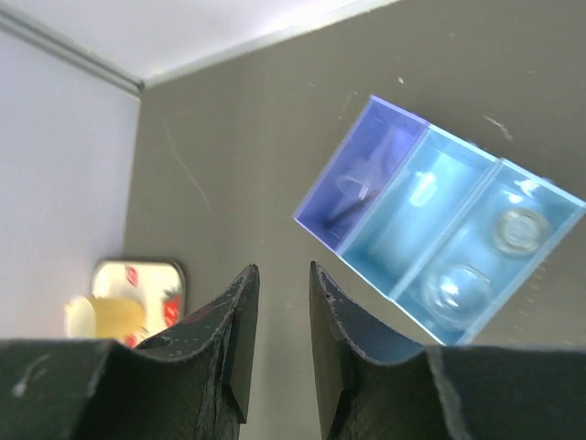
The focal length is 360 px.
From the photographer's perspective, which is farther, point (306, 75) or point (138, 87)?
point (138, 87)

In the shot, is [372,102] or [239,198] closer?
[372,102]

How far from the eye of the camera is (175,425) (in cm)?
4.9

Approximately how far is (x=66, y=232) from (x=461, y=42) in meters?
0.732

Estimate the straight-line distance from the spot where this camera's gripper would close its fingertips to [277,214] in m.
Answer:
0.390

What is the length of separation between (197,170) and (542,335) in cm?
55.2

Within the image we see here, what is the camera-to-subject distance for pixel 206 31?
0.606 meters

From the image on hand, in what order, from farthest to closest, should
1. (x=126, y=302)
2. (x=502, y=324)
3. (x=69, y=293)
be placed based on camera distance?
(x=69, y=293)
(x=126, y=302)
(x=502, y=324)

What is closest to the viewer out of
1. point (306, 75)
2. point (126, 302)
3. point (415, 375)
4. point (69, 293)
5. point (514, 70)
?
point (415, 375)

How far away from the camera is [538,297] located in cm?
35.4

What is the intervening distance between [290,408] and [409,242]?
27.0cm

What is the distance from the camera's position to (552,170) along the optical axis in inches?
14.32

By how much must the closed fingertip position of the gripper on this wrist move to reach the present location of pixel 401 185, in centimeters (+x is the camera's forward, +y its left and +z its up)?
(24.8, -12.4, 6.2)

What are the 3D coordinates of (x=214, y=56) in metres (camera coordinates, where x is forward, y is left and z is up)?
(0.666, 0.146, 0.311)

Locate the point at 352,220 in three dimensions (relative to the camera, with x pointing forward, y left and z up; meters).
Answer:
(0.467, -0.078, 0.003)

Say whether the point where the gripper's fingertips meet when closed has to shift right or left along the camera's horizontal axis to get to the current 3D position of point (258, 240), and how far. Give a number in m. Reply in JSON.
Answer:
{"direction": "left", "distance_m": 0.048}

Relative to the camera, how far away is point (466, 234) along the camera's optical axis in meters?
0.396

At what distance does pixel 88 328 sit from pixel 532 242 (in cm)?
64.3

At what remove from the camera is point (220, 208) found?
60.1 cm

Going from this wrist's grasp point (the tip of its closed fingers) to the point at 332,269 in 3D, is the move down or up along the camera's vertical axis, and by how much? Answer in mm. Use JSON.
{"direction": "down", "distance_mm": 42}

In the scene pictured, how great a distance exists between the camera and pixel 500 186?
0.380 metres

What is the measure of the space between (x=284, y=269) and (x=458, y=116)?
11.76 inches

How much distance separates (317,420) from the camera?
0.454 m

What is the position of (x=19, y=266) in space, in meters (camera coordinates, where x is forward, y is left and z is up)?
(0.623, 0.480, -0.076)

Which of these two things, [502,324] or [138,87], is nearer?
[502,324]

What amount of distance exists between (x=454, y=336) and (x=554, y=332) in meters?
0.100

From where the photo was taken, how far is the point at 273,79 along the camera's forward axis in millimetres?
585
